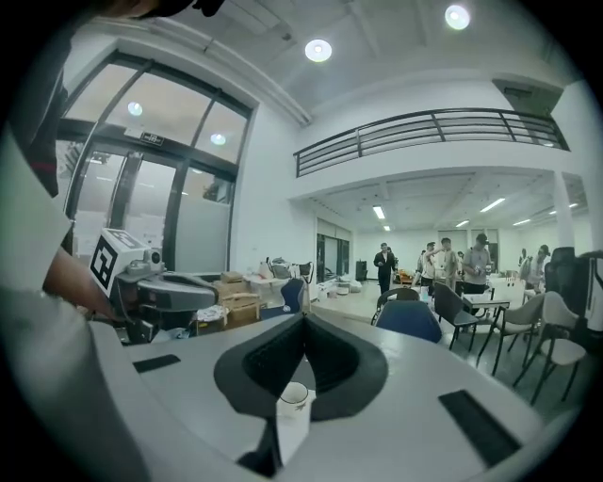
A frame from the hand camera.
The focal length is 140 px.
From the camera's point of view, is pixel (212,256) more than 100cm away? Yes
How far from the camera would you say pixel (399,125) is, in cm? I'd estimate 217.3cm.
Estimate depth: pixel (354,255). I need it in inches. I'd say 298.1in.
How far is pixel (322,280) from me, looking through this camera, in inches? Looks like 223.2in.
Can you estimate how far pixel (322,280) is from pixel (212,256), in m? That's roughly 4.296m.
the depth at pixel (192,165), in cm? Approximately 214.9cm.
